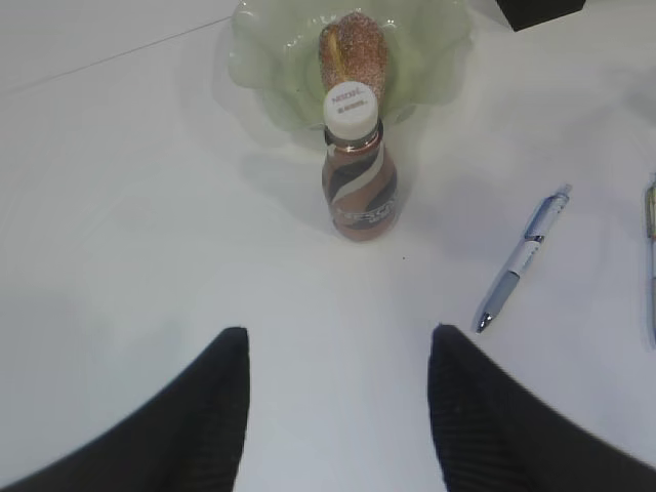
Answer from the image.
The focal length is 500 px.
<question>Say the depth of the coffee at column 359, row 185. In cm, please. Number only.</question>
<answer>34.5</answer>
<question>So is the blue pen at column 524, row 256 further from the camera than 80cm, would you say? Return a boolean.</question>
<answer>False</answer>
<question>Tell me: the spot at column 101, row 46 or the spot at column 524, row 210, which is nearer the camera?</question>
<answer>spot at column 524, row 210</answer>
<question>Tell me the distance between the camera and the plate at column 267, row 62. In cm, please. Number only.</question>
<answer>48.8</answer>
